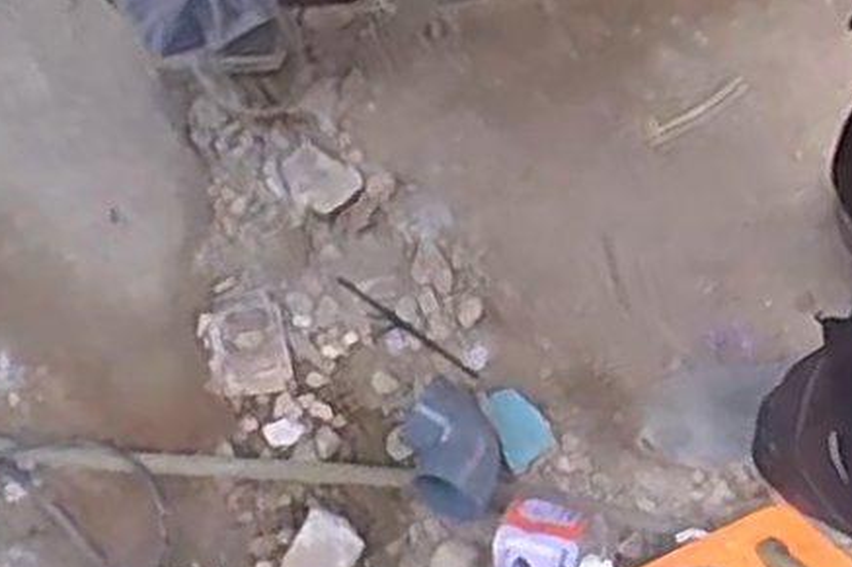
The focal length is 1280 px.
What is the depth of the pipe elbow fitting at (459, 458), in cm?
134.7
